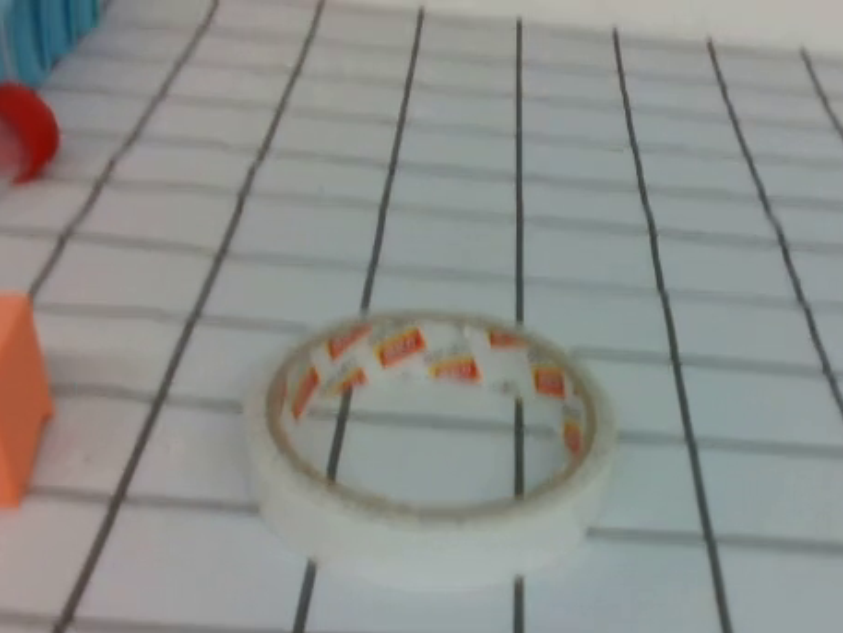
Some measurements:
The scene depth at the orange cube is 25.2 cm.
The distance from the tape roll seen at (368, 534) to the orange cube seen at (6, 405) is 8.6 cm.
A gripper closing on the tape roll needs an opening of about 8.9 cm.
From the viewpoint of this photo, the tape roll is 24.9 cm away.
